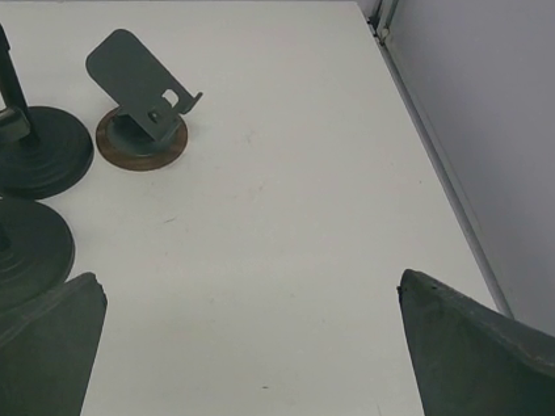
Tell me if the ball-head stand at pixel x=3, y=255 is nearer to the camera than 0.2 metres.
No.
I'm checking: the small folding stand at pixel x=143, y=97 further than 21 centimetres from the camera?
Yes.
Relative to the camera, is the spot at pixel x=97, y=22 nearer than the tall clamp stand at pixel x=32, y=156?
No.
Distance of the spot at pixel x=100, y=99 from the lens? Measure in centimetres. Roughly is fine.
The spot at pixel x=100, y=99 sits about 55 centimetres away.
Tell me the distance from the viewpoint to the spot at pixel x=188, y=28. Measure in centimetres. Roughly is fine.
Maybe 65 centimetres.
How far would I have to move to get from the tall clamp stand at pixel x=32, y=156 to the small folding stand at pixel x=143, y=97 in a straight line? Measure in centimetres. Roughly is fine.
Just about 12 centimetres.
